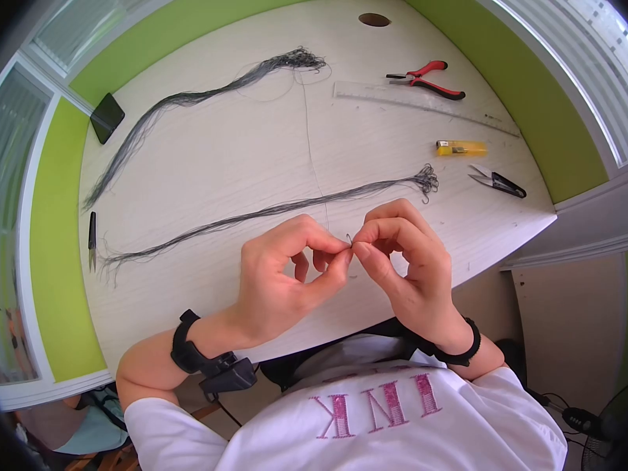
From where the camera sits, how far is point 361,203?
0.26 meters

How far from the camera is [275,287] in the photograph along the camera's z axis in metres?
0.17

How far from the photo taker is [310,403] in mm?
212

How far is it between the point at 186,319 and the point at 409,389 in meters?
0.25

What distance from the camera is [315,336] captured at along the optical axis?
9.74 inches

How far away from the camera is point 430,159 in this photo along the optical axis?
263mm

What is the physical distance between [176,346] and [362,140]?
12.10 inches

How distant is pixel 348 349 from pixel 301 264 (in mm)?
229

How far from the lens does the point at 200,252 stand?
0.27 metres

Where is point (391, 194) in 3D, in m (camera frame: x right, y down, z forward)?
(0.087, -0.046, 0.261)

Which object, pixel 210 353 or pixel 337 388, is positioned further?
pixel 337 388

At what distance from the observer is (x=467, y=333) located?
210 mm

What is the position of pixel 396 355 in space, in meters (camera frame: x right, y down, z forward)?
(0.132, 0.197, 0.343)

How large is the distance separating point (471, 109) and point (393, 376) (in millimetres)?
379

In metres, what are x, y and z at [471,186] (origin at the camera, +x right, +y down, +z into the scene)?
(0.198, -0.062, 0.253)

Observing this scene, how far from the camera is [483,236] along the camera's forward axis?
0.801 ft

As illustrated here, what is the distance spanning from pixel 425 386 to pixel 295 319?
154 millimetres

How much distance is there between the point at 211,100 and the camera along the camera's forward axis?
30.1cm

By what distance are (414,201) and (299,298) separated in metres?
0.17
